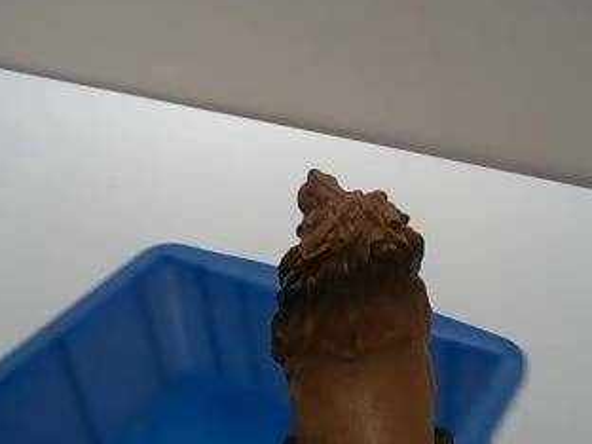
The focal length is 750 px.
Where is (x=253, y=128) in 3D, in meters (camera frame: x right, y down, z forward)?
(-0.033, -0.073, 0.599)

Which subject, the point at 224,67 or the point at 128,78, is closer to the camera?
the point at 224,67

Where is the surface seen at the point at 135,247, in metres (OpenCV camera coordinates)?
(-0.101, 0.017, 0.482)

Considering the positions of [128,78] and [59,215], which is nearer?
[59,215]

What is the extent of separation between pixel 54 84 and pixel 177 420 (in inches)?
17.47

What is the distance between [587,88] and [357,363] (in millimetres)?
376

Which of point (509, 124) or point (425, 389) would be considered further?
point (509, 124)

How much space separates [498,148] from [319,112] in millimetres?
143

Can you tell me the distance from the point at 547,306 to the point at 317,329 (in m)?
0.276

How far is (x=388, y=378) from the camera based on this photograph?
0.148m

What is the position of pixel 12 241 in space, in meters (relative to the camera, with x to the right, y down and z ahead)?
(-0.185, 0.014, 0.503)

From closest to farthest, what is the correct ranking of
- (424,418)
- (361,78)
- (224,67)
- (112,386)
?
(424,418) → (112,386) → (361,78) → (224,67)

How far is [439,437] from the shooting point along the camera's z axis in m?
0.154

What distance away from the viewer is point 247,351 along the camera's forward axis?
0.342 meters

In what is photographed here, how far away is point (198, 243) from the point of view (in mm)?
478

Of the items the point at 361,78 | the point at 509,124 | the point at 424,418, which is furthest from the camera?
the point at 361,78

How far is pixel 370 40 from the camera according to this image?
529 millimetres

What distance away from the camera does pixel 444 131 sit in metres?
0.534

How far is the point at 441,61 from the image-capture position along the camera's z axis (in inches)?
20.03

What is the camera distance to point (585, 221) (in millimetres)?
447

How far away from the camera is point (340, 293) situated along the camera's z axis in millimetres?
150

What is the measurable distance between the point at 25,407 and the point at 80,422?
31mm

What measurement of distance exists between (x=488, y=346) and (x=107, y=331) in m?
0.161
